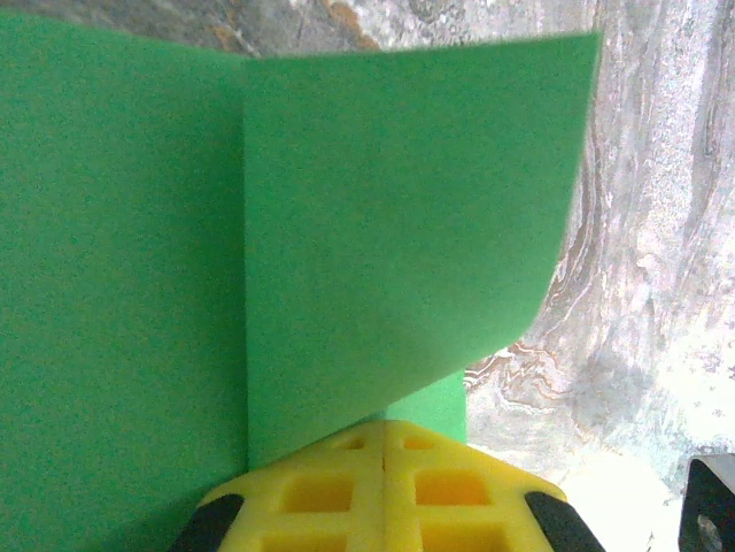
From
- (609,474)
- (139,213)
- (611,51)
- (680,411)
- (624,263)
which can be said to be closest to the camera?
(139,213)

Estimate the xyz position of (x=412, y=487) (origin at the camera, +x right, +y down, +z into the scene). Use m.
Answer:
(0.006, 0.031, 0.067)

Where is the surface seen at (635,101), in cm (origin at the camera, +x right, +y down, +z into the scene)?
(8.1, -5.4, 13.7)

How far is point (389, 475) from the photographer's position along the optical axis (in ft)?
0.22

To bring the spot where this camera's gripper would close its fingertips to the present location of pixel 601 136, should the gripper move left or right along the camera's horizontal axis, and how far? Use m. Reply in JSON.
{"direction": "right", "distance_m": 0.063}

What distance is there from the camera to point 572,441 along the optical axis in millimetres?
197

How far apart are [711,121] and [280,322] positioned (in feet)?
0.76

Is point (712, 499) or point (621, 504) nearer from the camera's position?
point (712, 499)

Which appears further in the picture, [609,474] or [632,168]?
[609,474]

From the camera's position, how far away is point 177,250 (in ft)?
0.17

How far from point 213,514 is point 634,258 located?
181 mm

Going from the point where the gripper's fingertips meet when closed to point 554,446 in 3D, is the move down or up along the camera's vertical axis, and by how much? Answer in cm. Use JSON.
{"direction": "down", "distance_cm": 3.3}

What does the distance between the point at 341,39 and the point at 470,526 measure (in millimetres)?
67

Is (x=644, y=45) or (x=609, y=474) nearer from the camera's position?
(x=644, y=45)

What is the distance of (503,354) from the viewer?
0.12 meters

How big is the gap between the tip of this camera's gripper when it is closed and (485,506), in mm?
36

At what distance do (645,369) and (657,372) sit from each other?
3.7cm

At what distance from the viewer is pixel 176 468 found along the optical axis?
6.0cm

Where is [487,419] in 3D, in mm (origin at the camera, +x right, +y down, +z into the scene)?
(33, 41, 129)

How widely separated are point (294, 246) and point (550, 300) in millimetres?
99

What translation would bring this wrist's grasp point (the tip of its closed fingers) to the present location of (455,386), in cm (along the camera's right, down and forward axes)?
(1.8, -1.0, 1.1)

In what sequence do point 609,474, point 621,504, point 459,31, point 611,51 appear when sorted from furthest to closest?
1. point 621,504
2. point 609,474
3. point 611,51
4. point 459,31

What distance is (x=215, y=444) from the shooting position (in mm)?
64

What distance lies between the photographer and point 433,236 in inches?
2.82

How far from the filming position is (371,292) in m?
0.07

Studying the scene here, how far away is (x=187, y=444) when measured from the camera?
0.199 feet

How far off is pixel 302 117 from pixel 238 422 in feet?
0.14
